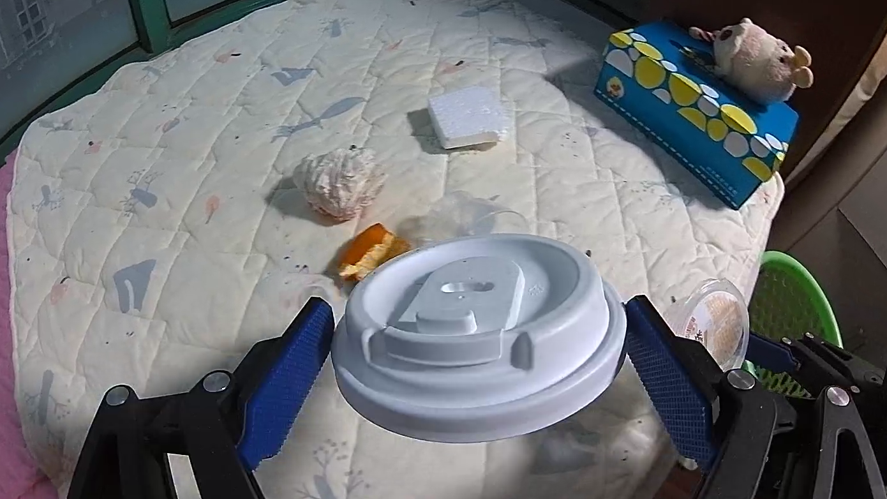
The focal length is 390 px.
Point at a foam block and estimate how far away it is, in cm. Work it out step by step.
Location: (467, 115)
Edge pixels: (434, 126), (502, 109)
Apparent size = √((502 − 434)² + (126 − 109)²) = 70 px
Real size ≈ 6.5 cm
Depth = focal length × real size ÷ apparent size = 390 × 6.5 ÷ 70 = 36.2 cm
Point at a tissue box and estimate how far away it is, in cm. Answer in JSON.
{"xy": [658, 78], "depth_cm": 35.8}
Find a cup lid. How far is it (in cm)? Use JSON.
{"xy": [477, 337], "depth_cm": 8.6}
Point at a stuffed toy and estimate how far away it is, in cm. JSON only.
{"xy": [754, 60], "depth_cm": 30.8}
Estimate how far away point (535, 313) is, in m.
0.098
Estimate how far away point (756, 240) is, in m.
0.338
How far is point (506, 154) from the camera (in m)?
0.362
